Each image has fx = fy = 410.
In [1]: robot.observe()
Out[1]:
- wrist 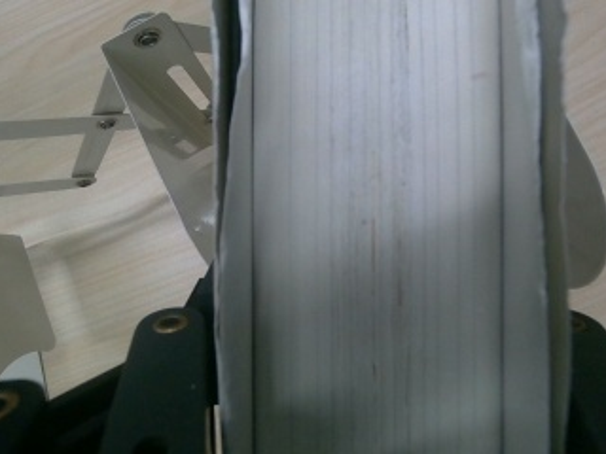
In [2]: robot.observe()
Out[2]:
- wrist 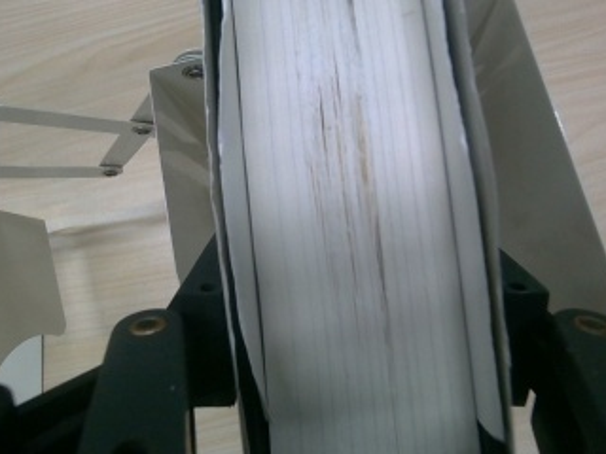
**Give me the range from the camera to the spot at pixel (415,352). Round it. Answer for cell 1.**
6 cm

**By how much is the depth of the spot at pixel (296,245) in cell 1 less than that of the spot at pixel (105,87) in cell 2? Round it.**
23 cm

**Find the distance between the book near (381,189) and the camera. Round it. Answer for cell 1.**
6 cm

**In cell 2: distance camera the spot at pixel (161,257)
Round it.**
28 cm

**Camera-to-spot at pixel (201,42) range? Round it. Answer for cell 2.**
29 cm

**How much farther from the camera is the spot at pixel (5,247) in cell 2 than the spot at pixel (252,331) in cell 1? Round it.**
16 cm

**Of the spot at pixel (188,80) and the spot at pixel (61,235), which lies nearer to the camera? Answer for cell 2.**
The spot at pixel (188,80)

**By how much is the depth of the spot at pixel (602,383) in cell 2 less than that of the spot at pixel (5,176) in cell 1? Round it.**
23 cm

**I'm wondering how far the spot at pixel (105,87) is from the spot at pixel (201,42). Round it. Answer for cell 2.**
8 cm

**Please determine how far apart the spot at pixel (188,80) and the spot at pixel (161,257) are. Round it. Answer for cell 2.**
16 cm

